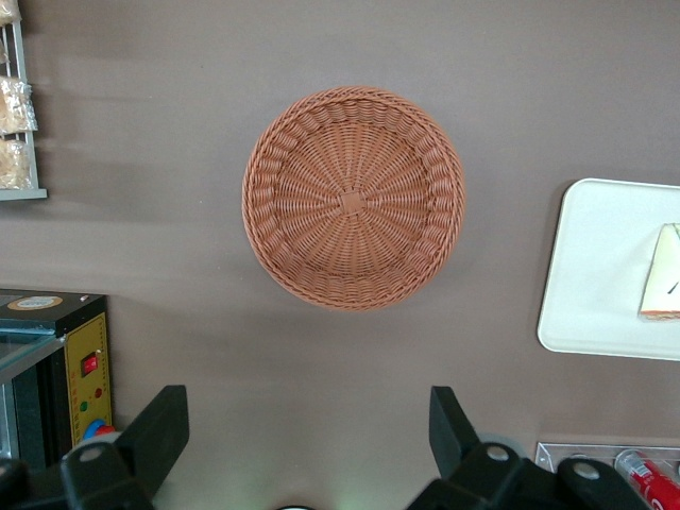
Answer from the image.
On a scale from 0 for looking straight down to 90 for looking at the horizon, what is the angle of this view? about 11 degrees
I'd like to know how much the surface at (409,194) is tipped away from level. about 1 degree
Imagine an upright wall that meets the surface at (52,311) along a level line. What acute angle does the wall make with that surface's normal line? about 90 degrees
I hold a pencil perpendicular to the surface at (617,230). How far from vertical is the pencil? about 1 degree
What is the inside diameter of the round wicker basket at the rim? about 27 cm
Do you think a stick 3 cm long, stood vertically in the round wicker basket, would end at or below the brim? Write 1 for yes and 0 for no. 1
